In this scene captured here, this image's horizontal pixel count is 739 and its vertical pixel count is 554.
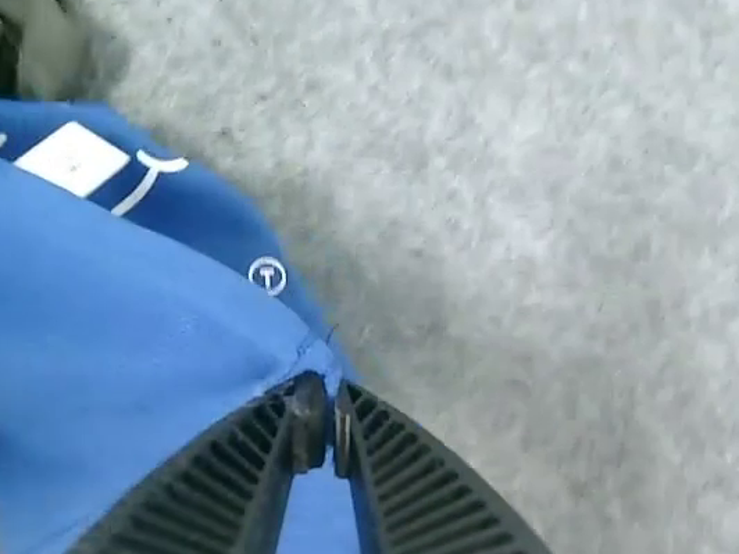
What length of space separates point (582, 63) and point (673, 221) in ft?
0.231

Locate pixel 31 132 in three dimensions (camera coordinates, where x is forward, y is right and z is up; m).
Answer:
(0.173, -0.092, 0.039)

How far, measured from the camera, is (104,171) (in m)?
0.171

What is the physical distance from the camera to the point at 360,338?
0.223m

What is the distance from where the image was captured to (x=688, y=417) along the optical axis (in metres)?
0.248

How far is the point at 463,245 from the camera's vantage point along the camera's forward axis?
0.752 feet

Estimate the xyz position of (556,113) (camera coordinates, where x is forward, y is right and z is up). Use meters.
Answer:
(0.236, 0.070, 0.061)

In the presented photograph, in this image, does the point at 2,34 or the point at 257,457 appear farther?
the point at 2,34

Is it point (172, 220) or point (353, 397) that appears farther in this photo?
point (172, 220)

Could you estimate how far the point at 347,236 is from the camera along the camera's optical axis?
0.221 meters

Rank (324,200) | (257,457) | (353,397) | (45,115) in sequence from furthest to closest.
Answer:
(324,200) > (45,115) > (353,397) > (257,457)

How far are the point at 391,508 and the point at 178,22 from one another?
179 mm

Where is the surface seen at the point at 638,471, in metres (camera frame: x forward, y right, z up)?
(0.244, 0.105, -0.076)

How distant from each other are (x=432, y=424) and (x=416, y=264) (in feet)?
0.193

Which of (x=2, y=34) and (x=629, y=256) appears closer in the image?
(x=2, y=34)

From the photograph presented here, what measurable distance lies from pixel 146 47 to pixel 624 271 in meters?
0.189

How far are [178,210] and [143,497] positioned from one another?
11.0 cm

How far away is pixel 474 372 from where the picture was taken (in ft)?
0.757

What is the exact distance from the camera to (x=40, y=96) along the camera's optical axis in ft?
0.619

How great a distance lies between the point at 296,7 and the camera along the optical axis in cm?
21.7

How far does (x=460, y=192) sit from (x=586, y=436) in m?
0.106

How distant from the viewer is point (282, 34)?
217mm

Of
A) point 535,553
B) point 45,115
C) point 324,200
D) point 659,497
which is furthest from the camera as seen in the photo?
point 659,497
